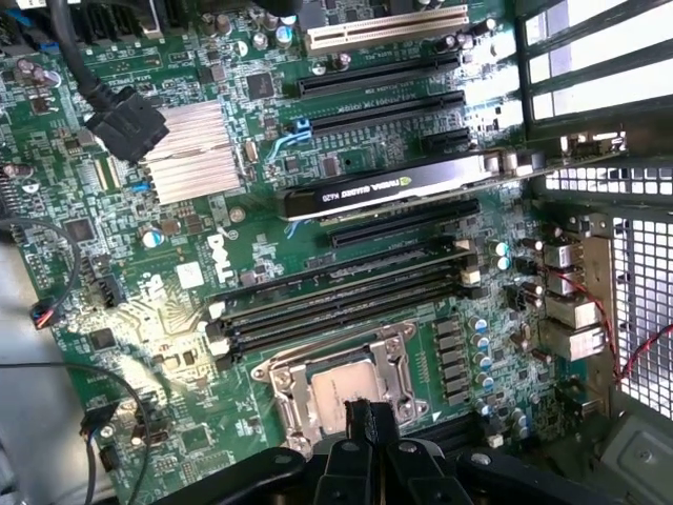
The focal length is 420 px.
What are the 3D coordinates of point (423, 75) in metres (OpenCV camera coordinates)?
(0.048, -0.100, 0.227)

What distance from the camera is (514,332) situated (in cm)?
27.8

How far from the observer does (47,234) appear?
0.207 meters

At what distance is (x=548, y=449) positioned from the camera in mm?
300

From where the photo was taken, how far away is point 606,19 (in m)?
0.186

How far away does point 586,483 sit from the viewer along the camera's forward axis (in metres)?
0.266

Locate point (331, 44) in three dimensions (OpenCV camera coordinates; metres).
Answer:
(-0.002, -0.105, 0.203)

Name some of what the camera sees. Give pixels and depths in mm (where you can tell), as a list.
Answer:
- finned heatsink (194, 147): 205 mm
- cpu (339, 391): 250 mm
- black cable plug (127, 121)
- black graphics card (401, 188): 167 mm

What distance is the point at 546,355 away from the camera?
10.84 inches

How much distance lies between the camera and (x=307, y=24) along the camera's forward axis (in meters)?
0.207

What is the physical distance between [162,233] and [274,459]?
157 mm

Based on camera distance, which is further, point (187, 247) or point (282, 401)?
point (282, 401)

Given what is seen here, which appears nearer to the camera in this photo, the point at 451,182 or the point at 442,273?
the point at 451,182

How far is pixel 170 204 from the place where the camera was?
21.7 cm

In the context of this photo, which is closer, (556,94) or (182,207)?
(182,207)

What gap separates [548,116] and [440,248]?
0.111m

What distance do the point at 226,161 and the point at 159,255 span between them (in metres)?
0.062

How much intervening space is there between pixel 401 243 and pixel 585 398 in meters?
0.168
